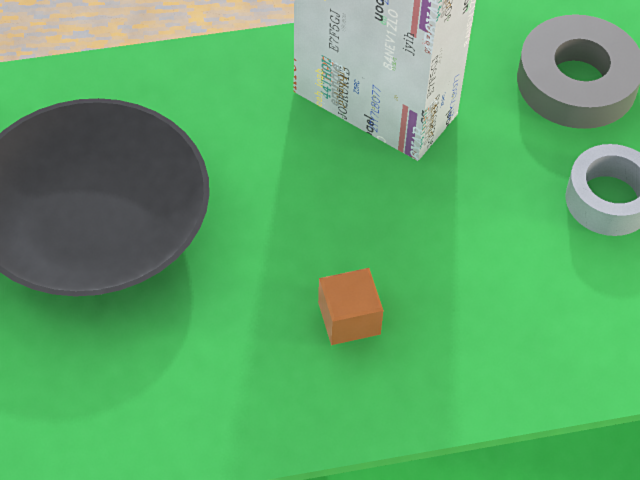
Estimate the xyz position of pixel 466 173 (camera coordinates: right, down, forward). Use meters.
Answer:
(0.081, -0.037, 0.772)

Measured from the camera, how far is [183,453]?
2.212 ft

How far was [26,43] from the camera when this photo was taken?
2.431m

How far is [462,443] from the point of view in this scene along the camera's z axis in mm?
680

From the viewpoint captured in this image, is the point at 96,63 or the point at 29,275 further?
the point at 96,63

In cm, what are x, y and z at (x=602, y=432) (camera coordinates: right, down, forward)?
(17.7, 12.1, 87.8)

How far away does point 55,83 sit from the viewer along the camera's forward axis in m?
0.802

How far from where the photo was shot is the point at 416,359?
70.6cm

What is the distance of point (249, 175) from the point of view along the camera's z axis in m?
0.768

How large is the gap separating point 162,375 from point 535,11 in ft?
1.065

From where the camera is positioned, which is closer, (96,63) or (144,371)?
(144,371)

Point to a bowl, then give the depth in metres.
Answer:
(96,196), 0.753 metres

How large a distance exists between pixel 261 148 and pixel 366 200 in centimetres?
6.7

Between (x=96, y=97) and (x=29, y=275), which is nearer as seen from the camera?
(x=29, y=275)

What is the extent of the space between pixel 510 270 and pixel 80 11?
186.4 centimetres

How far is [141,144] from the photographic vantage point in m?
0.763

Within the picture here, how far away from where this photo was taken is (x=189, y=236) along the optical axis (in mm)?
713

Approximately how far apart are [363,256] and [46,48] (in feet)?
5.874
